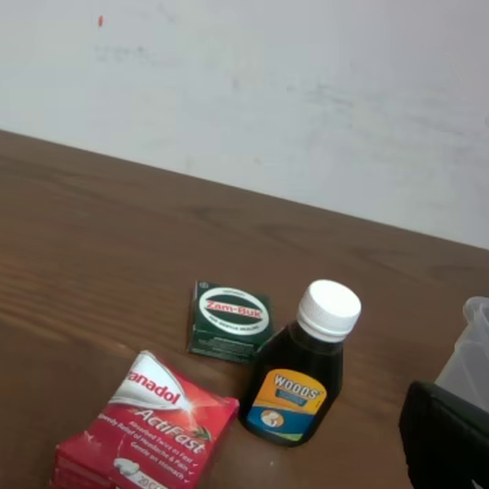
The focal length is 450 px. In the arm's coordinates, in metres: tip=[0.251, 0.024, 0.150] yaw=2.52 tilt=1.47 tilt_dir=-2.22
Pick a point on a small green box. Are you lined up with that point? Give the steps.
Small green box: at (229, 331)
Going straight down, the gripper lands: below the image
Gap right in the image ≈ 0.069 m
Gap up in the image ≈ 0.186 m
Image right, in the arm's axes = (cos(yaw), sin(yaw)) = (cos(2.52), sin(2.52)) = (-0.813, 0.582)
Image up, in the arm's axes = (-sin(yaw), cos(yaw)) = (-0.582, -0.813)
Move = gap right × image right + gap up × image up = 0.069 × (-0.813, 0.582) + 0.186 × (-0.582, -0.813) = (-0.164, -0.111) m
Goal = tip + move = (0.251, 0.024) + (-0.164, -0.111) = (0.087, -0.087) m
Length of the move = √((-0.164)² + (-0.111)²) = 0.198 m
Lined up (within 0.02 m)? 0.198 ≥ 0.02, so no
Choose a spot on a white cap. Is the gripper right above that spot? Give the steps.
White cap: at (331, 302)
Going straight down, the gripper lands: below the image
Gap right in the image ≈ 0.093 m
Gap up in the image ≈ 0.122 m
Image right, in the arm's axes = (cos(yaw), sin(yaw)) = (cos(2.52), sin(2.52)) = (-0.813, 0.582)
Image up, in the arm's axes = (-sin(yaw), cos(yaw)) = (-0.582, -0.813)
Move = gap right × image right + gap up × image up = 0.093 × (-0.813, 0.582) + 0.122 × (-0.582, -0.813) = (-0.147, -0.045) m
Goal = tip + move = (0.251, 0.024) + (-0.147, -0.045) = (0.104, -0.021) m
Length of the move = √((-0.147)² + (-0.045)²) = 0.154 m
Lined up (within 0.02 m)? 0.154 ≥ 0.02, so no
